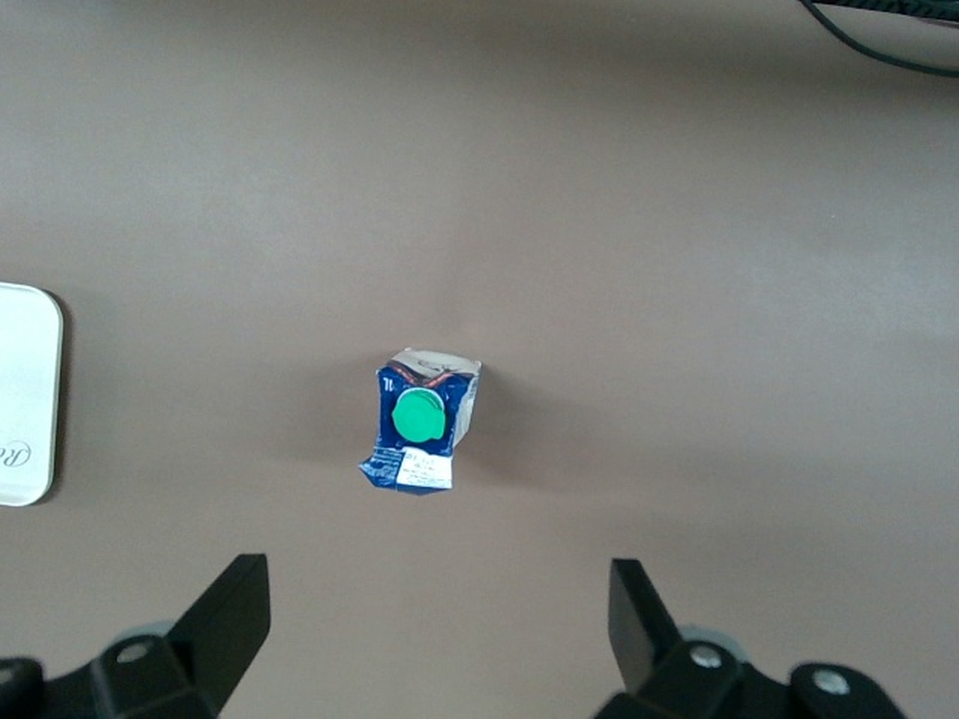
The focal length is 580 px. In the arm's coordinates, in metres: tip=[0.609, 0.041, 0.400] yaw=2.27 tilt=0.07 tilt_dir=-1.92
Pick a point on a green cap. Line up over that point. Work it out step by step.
Green cap: at (417, 412)
Going straight down, the gripper lands at: (482, 399)
Error right in the picture ~ -0.036 m
Error up in the picture ~ 0.017 m, after correcting for the viewing angle (in raw pixels, the point is below the landing spot)
Picture right, in the arm's axes = (cos(yaw), sin(yaw)) = (cos(2.27), sin(2.27)) = (-0.644, 0.765)
Picture up, in the arm's axes = (-sin(yaw), cos(yaw)) = (-0.765, -0.644)
Move = error right * picture right + error up * picture up = -0.036 * (-0.644, 0.765) + 0.017 * (-0.765, -0.644) = (0.010, -0.038) m
Goal = tip + move = (0.609, 0.041) + (0.010, -0.038) = (0.619, 0.003) m
Distance to move = sqrt(0.010**2 + (-0.038)**2) = 0.039 m
Lined up to begin with (within 0.02 m)? 0.039 >= 0.02, so no
